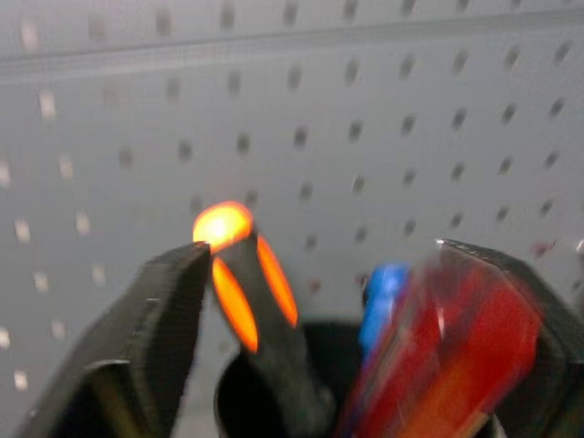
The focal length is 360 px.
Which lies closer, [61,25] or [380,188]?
[61,25]

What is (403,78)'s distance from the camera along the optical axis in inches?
6.94

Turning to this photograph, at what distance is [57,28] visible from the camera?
5.91 inches

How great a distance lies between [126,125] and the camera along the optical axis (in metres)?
0.167

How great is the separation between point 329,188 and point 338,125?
33 millimetres

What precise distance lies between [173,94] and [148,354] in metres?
0.135

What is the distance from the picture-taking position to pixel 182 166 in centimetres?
17.7

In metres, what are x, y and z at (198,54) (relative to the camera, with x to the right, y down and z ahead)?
(-0.043, -0.075, 0.161)

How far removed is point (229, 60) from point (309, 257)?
10.9cm

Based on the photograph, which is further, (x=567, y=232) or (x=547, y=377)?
(x=567, y=232)

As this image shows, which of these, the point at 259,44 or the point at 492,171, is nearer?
the point at 259,44

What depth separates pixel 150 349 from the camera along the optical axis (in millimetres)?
63

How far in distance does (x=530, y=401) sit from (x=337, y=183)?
13.8 cm

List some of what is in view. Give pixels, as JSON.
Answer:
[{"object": "red-handled screwdriver", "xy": [456, 356]}]

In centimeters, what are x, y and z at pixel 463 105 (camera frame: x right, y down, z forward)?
(8.8, -6.0, 18.5)

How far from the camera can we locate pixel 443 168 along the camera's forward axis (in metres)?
0.196

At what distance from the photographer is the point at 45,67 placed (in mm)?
155

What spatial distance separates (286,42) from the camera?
0.538 ft
